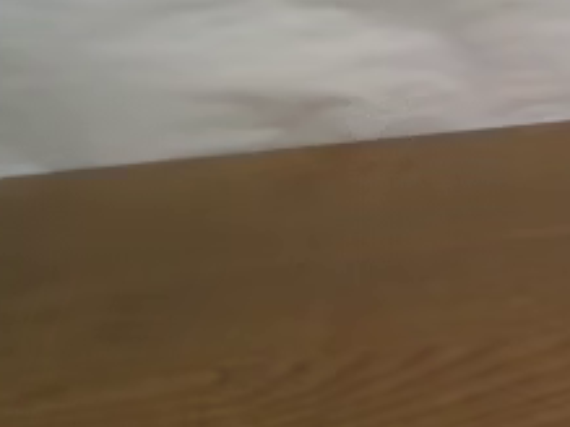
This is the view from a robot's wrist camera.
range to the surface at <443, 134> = 24.8 inches.
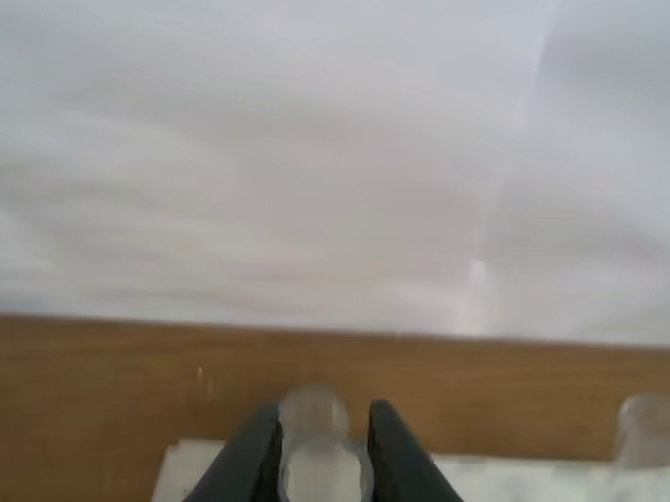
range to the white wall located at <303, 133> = 9.7 inches.
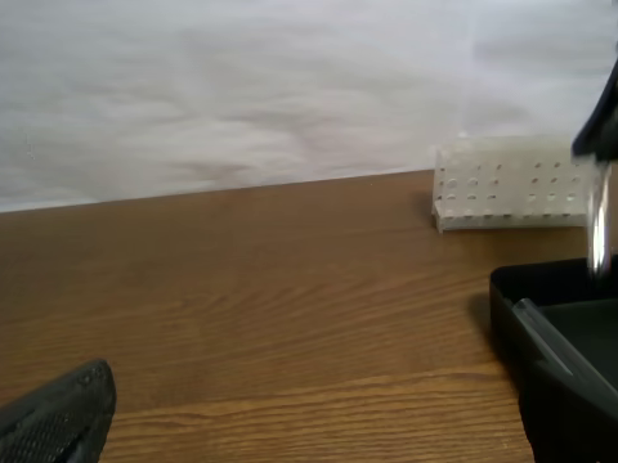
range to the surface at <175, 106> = 22.5 inches.
